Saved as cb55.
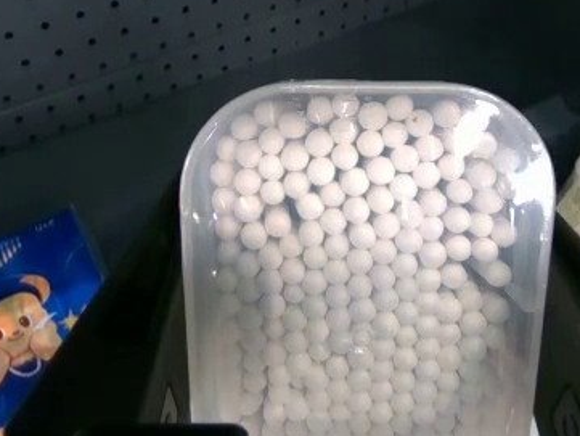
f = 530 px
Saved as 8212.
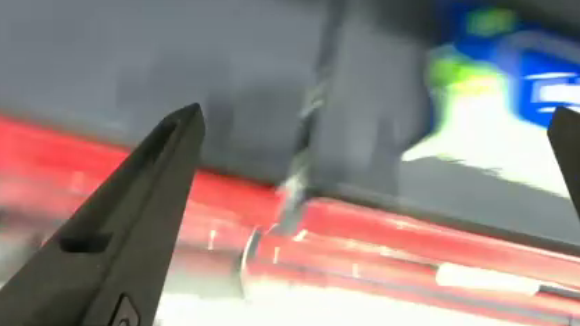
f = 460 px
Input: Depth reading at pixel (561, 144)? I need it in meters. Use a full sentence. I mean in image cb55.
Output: The range from the camera to pixel (561, 144) is 0.455 meters.
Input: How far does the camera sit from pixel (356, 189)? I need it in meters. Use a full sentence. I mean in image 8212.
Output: Relative to the camera, pixel (356, 189) sits at a depth of 0.306 meters.
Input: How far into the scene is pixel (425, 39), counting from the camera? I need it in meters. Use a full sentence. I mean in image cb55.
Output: The estimated depth of pixel (425, 39) from the camera is 0.514 meters.
